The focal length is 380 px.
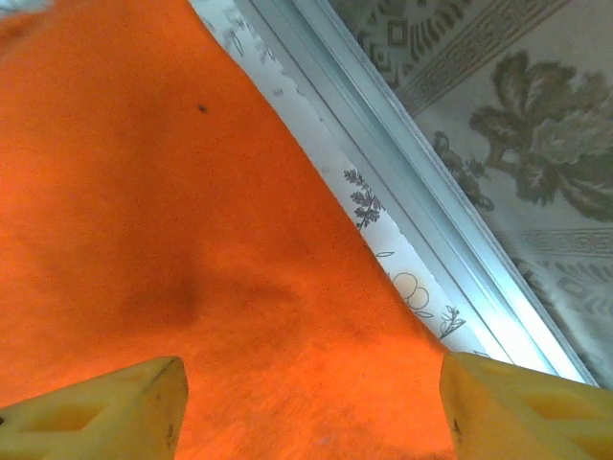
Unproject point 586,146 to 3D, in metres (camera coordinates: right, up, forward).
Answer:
(0.089, 0.027, 0.118)

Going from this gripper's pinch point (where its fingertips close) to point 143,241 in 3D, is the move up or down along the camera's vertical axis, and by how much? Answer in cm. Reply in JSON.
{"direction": "up", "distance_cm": 3.2}

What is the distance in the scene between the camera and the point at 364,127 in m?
0.147

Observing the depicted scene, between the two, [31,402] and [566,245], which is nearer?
[31,402]

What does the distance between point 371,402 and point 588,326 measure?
0.118m

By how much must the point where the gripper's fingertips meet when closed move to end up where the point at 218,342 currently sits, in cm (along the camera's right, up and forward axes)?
(-3.0, -0.1, 2.7)

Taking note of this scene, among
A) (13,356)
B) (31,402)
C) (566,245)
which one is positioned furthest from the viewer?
(566,245)

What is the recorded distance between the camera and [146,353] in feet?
0.373

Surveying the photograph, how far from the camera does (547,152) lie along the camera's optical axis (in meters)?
0.133

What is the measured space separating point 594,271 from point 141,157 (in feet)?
0.578

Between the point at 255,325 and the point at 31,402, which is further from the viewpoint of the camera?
the point at 255,325

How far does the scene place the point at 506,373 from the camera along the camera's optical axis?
0.254ft

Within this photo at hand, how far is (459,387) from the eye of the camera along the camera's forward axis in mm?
84

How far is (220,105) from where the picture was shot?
128 mm

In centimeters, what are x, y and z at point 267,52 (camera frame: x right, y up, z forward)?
(-1.5, 6.4, 13.4)

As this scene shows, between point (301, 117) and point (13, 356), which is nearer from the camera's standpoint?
point (13, 356)

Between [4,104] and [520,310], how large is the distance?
0.223 metres

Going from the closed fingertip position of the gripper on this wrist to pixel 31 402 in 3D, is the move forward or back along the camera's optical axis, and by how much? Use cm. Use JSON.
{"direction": "back", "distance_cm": 2.4}

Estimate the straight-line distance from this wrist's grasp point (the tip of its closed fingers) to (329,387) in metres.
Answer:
0.040

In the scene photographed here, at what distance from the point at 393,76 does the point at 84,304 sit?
0.522 ft

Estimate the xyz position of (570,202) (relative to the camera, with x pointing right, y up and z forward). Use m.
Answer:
(0.097, 0.010, 0.138)

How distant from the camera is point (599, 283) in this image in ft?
0.498

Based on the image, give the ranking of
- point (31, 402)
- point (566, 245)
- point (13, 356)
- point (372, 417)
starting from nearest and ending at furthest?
point (31, 402) < point (13, 356) < point (372, 417) < point (566, 245)

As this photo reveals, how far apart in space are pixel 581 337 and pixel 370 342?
12.5 centimetres

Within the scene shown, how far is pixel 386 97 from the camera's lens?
183mm

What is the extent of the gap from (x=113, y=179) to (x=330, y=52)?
0.092m

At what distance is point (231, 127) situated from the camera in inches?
5.07
